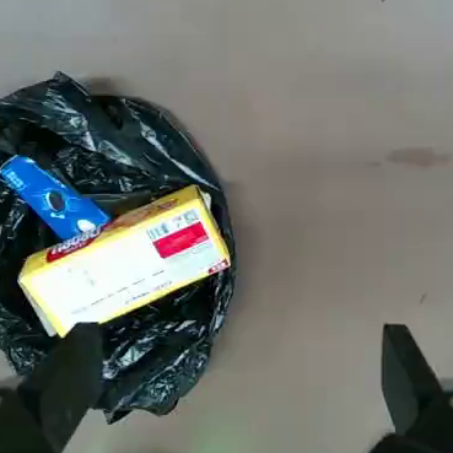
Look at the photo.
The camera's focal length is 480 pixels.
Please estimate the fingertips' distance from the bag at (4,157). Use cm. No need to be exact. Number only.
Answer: 43
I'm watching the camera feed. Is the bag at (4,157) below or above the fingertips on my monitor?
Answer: above
